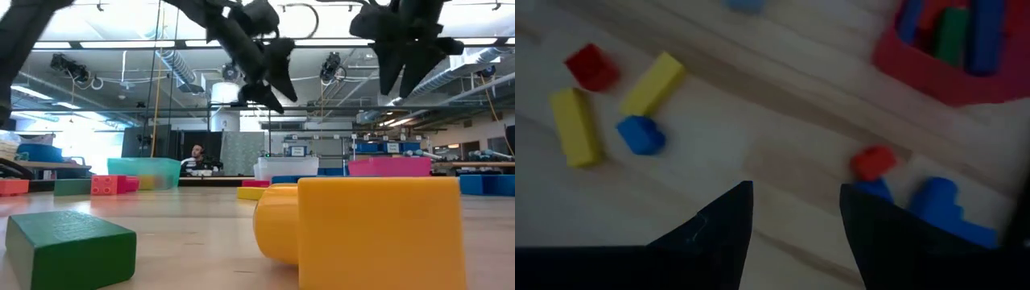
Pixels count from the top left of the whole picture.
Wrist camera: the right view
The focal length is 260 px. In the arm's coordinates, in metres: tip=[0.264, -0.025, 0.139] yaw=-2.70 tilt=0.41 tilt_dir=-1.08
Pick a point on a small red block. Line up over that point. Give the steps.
Small red block: pixel (874, 161)
Where the gripper would land: (789, 171)
Error right in the picture: about 0.074 m
Error up in the picture: about 0.011 m
Picture right, in the arm's axes = (cos(yaw), sin(yaw)) = (cos(-2.70), sin(-2.70)) = (-0.904, -0.427)
Picture up, in the arm's axes = (-sin(yaw), cos(yaw)) = (0.427, -0.904)
Move = error right * picture right + error up * picture up = 0.074 * (-0.904, -0.427) + 0.011 * (0.427, -0.904) = (-0.062, -0.042) m
New position = tip + move = (0.264, -0.025) + (-0.062, -0.042) = (0.202, -0.067) m
Length of the move = sqrt((-0.062)^2 + (-0.042)^2) = 0.075 m
Already lined up (within 0.02 m)? 0.075 >= 0.02, so no
